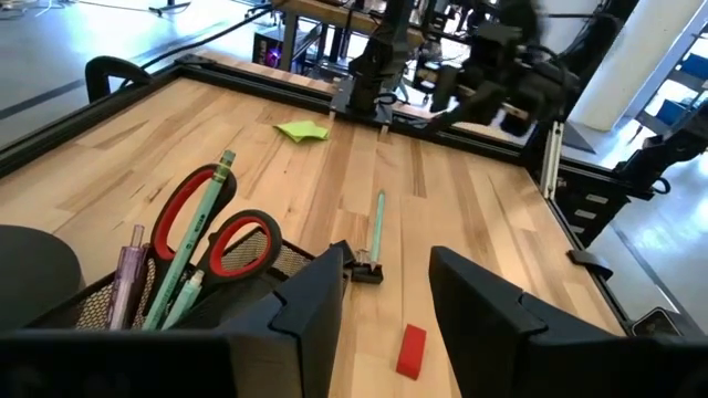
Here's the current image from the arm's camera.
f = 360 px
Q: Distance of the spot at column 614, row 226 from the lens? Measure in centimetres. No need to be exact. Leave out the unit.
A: 262
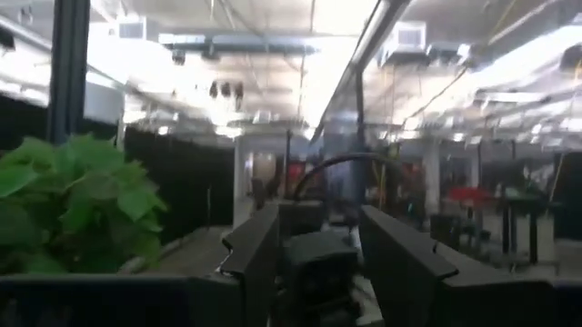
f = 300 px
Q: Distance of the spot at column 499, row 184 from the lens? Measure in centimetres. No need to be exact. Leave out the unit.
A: 399
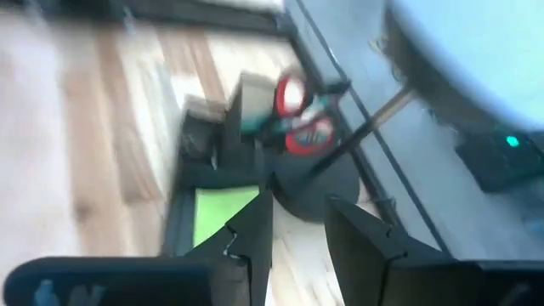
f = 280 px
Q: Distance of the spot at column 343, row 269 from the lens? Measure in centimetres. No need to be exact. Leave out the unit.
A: 8
